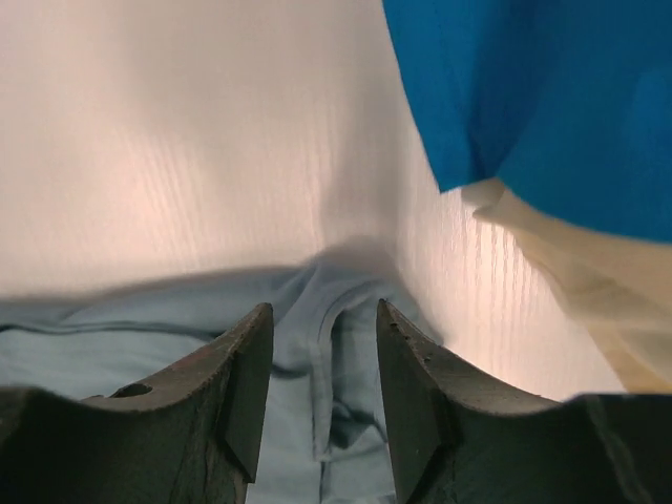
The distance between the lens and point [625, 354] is 6.1 in.
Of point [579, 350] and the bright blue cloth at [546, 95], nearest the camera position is the bright blue cloth at [546, 95].
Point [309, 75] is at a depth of 6.5 in.
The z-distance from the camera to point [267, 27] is 6.3 in.
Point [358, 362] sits 8.5 in from the camera.
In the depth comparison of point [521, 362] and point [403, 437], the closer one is point [403, 437].
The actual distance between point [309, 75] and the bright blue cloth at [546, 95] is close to 3.7 in.
